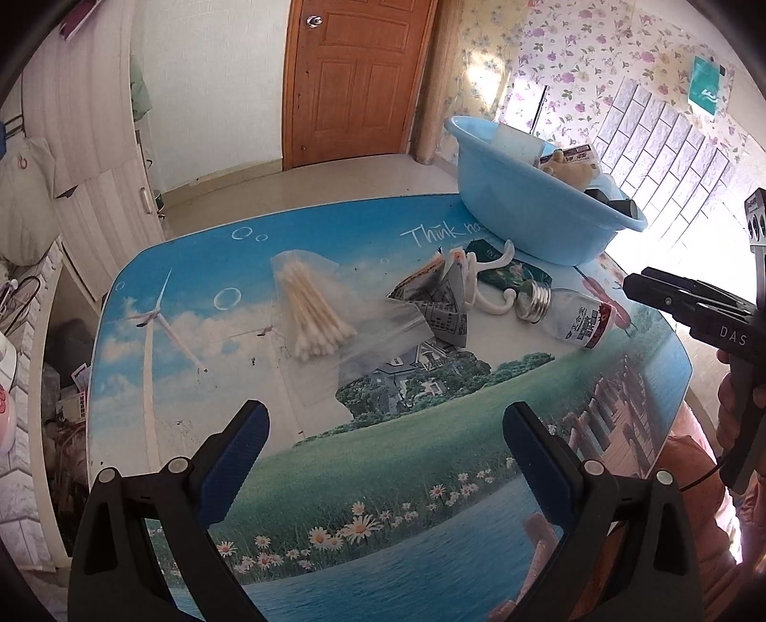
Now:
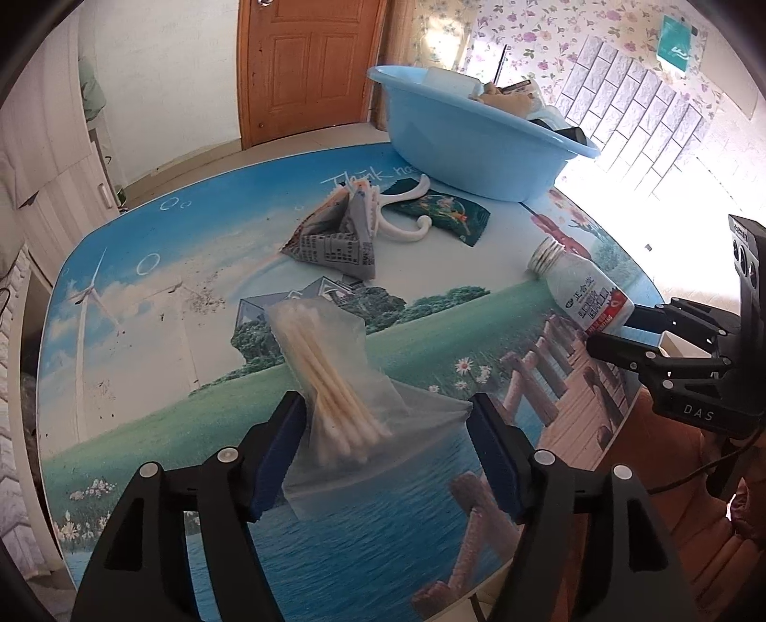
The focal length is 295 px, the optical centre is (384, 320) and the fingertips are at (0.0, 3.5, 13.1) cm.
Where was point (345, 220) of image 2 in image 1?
[444, 290]
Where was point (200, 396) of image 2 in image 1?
[305, 448]
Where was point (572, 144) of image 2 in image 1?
[624, 218]
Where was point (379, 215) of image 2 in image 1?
[476, 289]
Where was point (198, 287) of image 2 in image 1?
[291, 334]
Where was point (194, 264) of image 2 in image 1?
[282, 308]
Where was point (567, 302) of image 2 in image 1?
[612, 365]
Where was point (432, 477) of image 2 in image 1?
[510, 517]
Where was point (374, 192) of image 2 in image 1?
[469, 264]
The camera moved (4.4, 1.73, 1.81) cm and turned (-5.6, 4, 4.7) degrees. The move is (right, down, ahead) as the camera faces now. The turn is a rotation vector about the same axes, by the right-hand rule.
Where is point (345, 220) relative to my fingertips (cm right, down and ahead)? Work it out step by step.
In image 1: (444, 290)
Lens distortion: small
Without the rotation = (444, 290) rotated by (5.6, -4, -4.7) degrees = (420, 257)
Shift in x = 420 - 345 = 75 px
Pixels from centre = 420 - 384 = 36 px
Depth = (focal length · move right - pixels from centre · move ahead) / shift = (295 · 4.4 - 36 · 1.81) / 75 = (1298 - 65.16) / 75 = 1232.84 / 75 = 16.4 cm
Right of the camera ≈ -2.3 cm
Down from the camera ≈ -5.8 cm
From the fingertips = (right, down, depth) - fingertips = (-2.3, -5.8, 16.4) - (0.0, 3.5, 13.1) = (-2.3, -9.3, 3.3) cm
Would closing now pinch that exact spot? no
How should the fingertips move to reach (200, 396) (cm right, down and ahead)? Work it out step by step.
In image 1: (305, 448)
Lens distortion: too large to triangulate
Depth by eye ≈ 11.7 cm
Right of the camera ≈ -8.8 cm
Down from the camera ≈ 3.6 cm
From the fingertips = (right, down, depth) - fingertips = (-8.8, 3.6, 11.7) - (0.0, 3.5, 13.1) = (-8.8, 0.1, -1.4) cm
Would closing now pinch that exact spot? no
